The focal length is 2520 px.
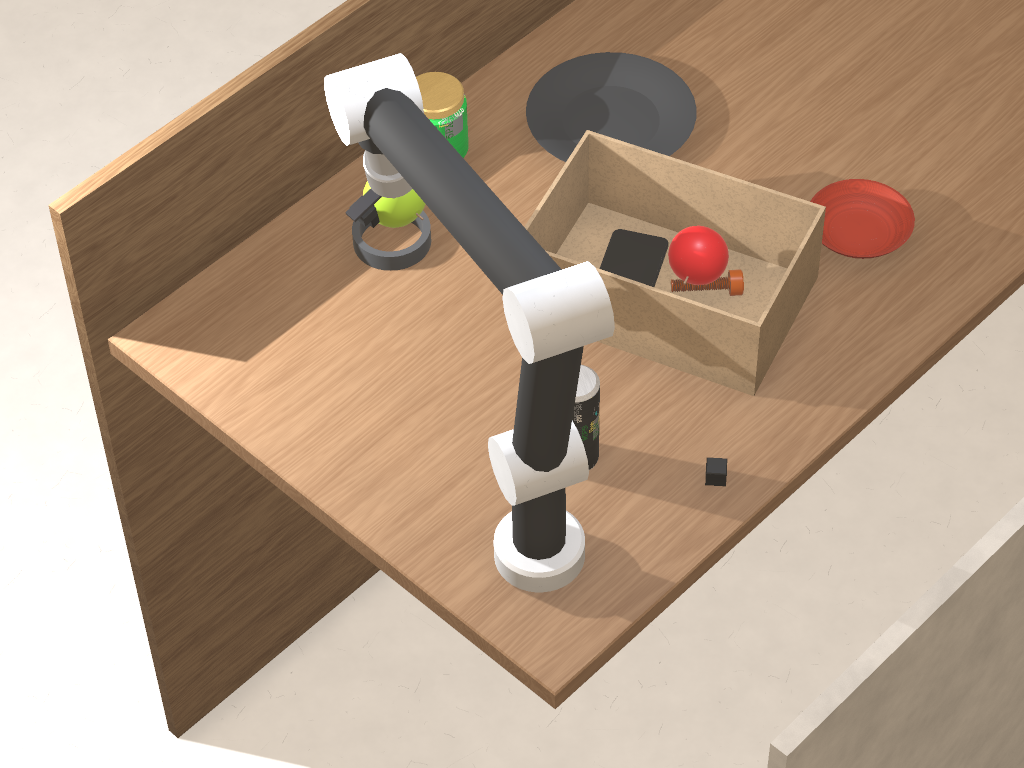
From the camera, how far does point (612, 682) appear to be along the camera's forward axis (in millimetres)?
3677

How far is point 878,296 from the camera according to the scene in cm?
295.2

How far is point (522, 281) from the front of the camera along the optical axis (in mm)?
2339

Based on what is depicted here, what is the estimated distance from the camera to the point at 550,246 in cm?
297.0

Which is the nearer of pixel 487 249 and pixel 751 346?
pixel 487 249

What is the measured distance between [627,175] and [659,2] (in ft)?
1.291

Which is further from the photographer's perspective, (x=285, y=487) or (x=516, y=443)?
(x=285, y=487)

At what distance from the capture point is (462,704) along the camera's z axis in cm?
365.7

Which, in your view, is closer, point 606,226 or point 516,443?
point 516,443

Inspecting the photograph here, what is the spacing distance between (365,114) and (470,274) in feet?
1.539

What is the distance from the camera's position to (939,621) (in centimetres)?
242.1

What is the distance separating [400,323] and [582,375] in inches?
12.37

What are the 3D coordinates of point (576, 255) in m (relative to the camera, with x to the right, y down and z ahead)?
(0.077, -0.153, 2.998)

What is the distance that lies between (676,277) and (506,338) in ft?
0.720

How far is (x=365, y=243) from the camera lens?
2.988m

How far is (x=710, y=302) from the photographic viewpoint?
9.669 ft

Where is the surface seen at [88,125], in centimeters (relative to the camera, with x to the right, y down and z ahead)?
(-74.5, -45.5, 443.4)
